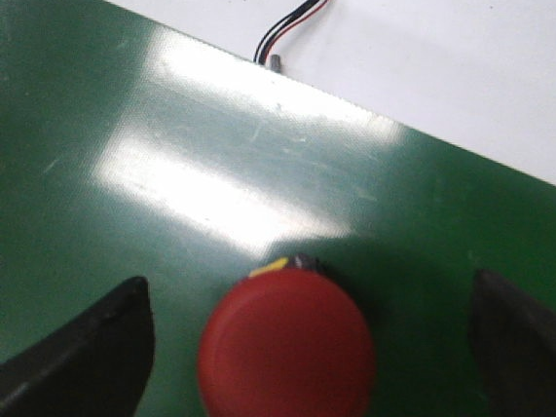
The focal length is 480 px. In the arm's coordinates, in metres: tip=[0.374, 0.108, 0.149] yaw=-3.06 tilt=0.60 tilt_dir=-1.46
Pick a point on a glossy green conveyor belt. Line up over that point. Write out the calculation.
Glossy green conveyor belt: pixel (163, 159)
Going straight down, the gripper lands at: (320, 311)
Gap right in the image ≈ -0.061 m
Gap up in the image ≈ 0.056 m
Image right, in the arm's axes = (cos(yaw), sin(yaw)) = (cos(-3.06), sin(-3.06)) = (-0.997, -0.082)
Image up, in the arm's axes = (-sin(yaw), cos(yaw)) = (0.082, -0.997)
Move = gap right × image right + gap up × image up = -0.061 × (-0.997, -0.082) + 0.056 × (0.082, -0.997) = (0.065, -0.051) m
Target = tip + move = (0.374, 0.108) + (0.065, -0.051) = (0.439, 0.057) m
Distance to move = √(0.065² + (-0.051)²) = 0.083 m
Already lined up (within 0.02 m)? 0.083 ≥ 0.02, so no
